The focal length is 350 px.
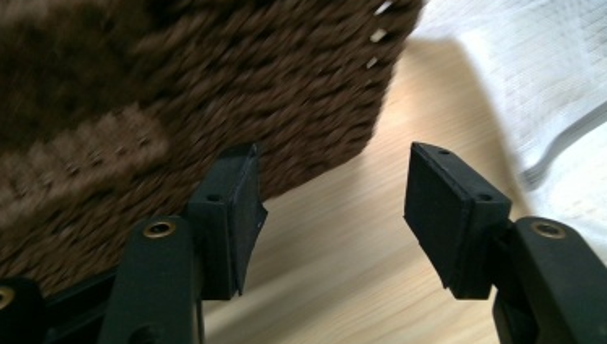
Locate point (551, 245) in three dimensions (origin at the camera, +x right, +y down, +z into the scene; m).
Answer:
(0.047, 0.014, 0.065)

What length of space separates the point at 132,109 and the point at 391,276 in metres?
0.128

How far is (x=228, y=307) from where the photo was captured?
153mm

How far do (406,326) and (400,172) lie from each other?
2.94 inches

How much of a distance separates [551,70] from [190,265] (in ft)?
0.823

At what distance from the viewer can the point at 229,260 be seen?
0.079 meters

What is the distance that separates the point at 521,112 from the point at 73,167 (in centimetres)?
22.2

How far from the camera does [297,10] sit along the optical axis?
8.7 centimetres

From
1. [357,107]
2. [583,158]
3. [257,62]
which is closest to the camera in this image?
[257,62]

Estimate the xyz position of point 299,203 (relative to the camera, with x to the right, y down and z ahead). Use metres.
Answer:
(-0.002, 0.016, 0.175)

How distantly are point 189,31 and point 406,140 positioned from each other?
0.469ft

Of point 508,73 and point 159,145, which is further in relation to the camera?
point 508,73

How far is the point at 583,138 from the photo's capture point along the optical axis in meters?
0.198

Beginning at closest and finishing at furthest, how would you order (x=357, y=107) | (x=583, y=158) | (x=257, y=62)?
(x=257, y=62), (x=357, y=107), (x=583, y=158)

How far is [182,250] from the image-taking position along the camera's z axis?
0.067m

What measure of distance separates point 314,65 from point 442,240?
6.3cm

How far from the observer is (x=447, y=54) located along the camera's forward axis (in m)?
0.223

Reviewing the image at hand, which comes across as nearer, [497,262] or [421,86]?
[497,262]

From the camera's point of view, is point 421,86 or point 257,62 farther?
point 421,86

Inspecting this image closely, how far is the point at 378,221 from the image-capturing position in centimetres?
17.2

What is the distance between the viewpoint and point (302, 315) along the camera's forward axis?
15.2 cm

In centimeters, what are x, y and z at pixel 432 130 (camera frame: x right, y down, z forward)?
(7.3, -2.3, 19.7)

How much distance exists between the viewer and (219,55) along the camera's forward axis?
87 millimetres
